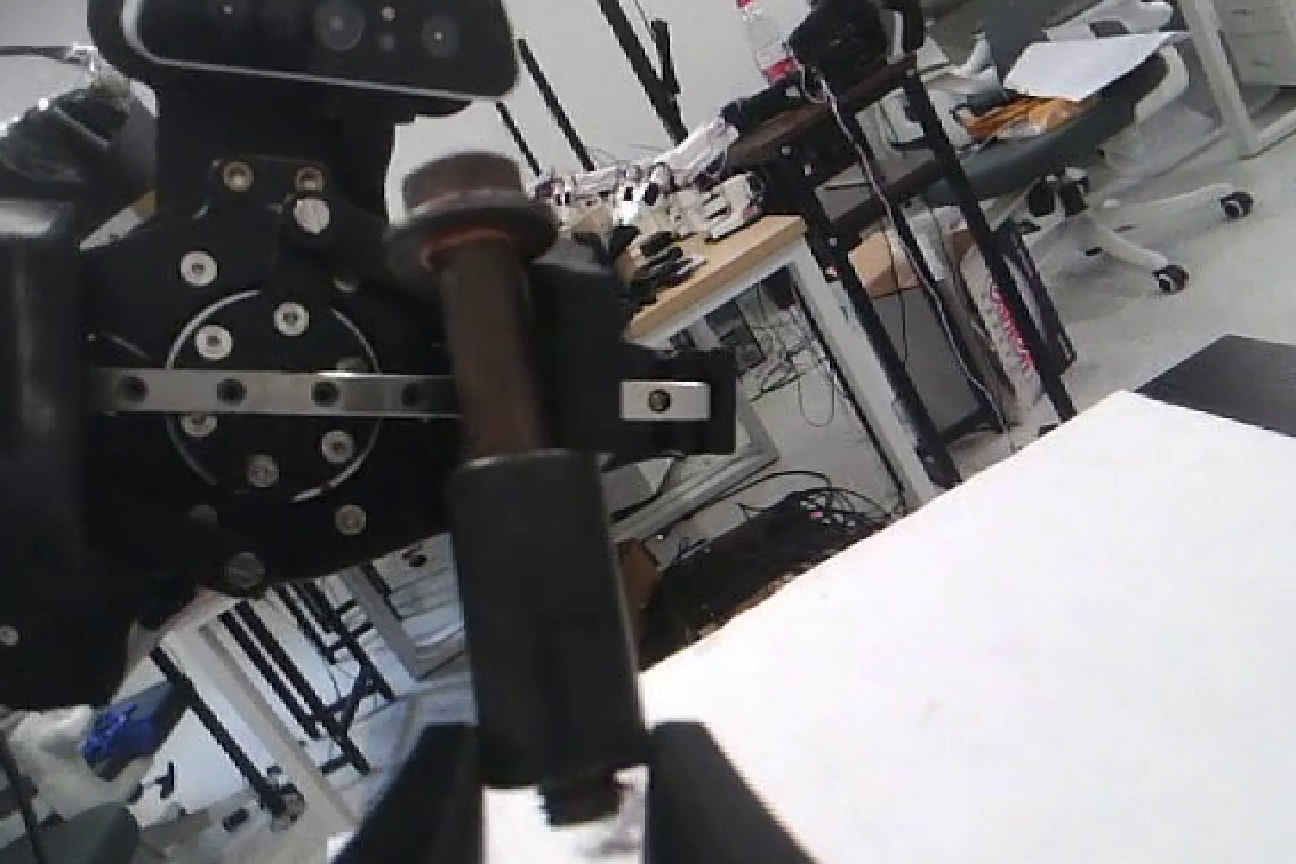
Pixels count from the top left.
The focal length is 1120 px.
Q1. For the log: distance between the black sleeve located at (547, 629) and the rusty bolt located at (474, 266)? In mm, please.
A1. I get 44 mm.

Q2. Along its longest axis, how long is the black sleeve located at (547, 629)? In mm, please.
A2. Roughly 34 mm at its longest.

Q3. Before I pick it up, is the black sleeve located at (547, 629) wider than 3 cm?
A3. No.

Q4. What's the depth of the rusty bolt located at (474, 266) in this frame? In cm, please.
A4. About 12.9 cm.

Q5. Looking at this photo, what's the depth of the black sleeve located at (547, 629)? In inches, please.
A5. Roughly 4.5 in from the viewpoint.

